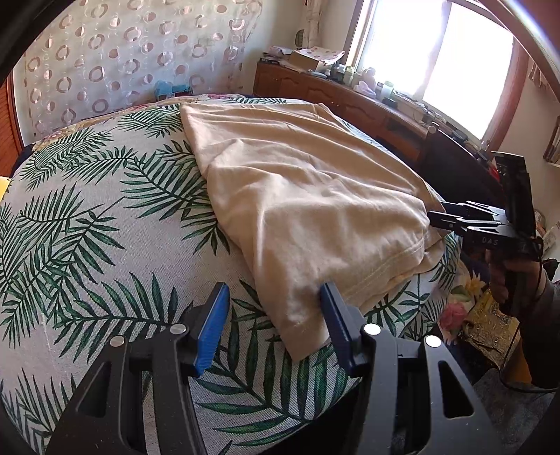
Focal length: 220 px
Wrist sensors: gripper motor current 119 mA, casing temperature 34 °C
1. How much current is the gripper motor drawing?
119 mA
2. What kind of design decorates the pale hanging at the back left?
It has rows of small ring shapes on a pale background.
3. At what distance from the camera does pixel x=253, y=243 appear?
around 12.7cm
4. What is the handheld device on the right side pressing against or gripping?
The edge of the beige cloth
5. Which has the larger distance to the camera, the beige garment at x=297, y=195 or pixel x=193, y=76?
pixel x=193, y=76
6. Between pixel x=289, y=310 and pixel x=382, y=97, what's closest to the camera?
pixel x=289, y=310
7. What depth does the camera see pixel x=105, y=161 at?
around 18.5cm
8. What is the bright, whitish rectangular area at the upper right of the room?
A window
